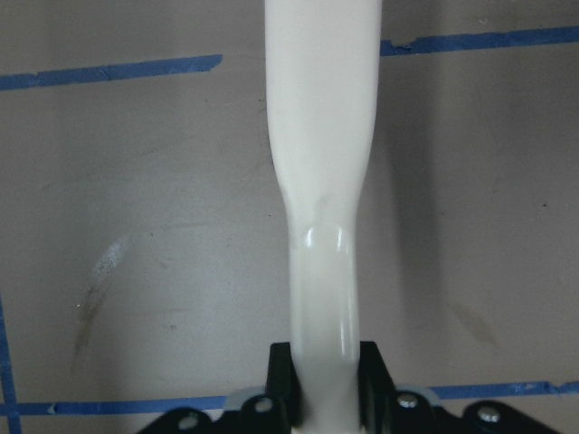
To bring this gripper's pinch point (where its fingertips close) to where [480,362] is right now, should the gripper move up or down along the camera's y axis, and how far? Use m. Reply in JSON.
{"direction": "down", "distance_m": 0.048}

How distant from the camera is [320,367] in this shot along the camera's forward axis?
139 millimetres

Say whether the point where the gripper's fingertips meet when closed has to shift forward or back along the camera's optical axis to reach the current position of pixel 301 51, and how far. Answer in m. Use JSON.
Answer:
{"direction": "back", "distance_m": 0.021}

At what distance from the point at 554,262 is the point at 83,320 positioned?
0.350m

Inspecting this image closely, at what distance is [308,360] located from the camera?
140 millimetres

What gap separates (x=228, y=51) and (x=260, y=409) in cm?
25.0

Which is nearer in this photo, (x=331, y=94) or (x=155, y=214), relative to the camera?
(x=331, y=94)

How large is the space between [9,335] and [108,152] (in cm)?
16.9

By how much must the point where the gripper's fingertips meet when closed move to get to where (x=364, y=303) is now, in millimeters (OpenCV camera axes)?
(41, 5, 147)

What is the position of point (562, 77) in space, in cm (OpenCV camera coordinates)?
(18.1, -9.4, 28.0)

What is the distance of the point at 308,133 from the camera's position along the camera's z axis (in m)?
0.142

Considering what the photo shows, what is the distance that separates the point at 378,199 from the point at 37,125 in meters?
0.255

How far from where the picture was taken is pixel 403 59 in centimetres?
28.5

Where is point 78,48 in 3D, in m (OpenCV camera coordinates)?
(-0.153, -0.121, 0.301)

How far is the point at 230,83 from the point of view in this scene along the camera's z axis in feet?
0.970

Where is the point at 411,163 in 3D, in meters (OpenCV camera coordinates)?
(0.083, -0.038, 0.293)

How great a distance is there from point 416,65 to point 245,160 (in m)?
0.134

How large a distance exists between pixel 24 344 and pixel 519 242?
1.253 feet

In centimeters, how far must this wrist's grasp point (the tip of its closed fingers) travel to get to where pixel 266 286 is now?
15.4

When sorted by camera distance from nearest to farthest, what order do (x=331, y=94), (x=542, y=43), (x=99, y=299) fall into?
1. (x=331, y=94)
2. (x=542, y=43)
3. (x=99, y=299)

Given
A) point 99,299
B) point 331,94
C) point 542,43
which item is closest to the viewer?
point 331,94

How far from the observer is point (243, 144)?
30.0 centimetres

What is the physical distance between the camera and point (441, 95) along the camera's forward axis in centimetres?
28.7

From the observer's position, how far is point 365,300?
30.7cm

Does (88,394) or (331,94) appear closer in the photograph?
(331,94)

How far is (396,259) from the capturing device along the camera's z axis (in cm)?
30.2

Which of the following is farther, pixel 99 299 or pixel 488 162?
pixel 99 299
